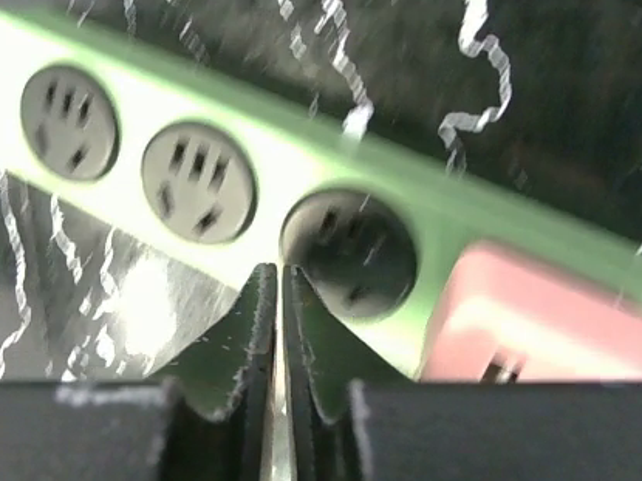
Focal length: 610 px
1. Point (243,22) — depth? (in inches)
6.9 inches
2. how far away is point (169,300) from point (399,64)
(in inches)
4.5 inches
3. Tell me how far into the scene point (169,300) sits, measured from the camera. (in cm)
21.6 centimetres
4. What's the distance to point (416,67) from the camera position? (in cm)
16.3 centimetres
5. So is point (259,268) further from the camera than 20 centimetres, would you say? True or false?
false
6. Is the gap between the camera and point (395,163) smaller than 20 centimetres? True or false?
true
